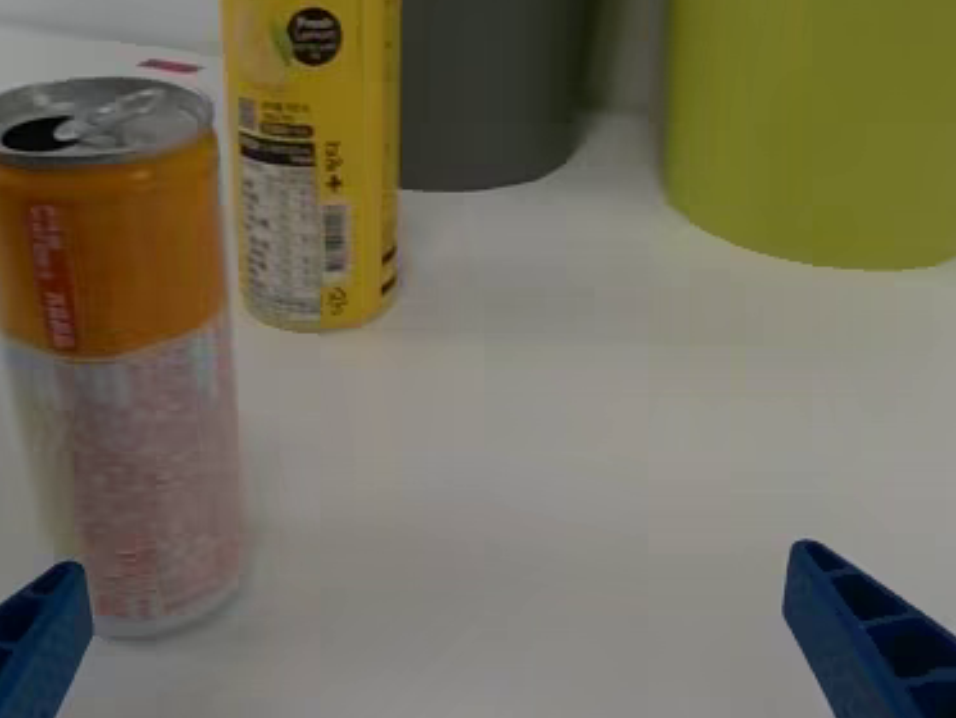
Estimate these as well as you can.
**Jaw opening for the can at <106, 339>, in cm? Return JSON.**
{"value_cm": 4.8}

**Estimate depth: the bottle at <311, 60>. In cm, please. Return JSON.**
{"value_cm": 33.9}

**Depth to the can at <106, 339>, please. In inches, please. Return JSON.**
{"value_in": 8.3}

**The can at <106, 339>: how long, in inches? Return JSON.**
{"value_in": 5.4}

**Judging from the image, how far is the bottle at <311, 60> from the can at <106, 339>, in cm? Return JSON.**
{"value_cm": 15.7}

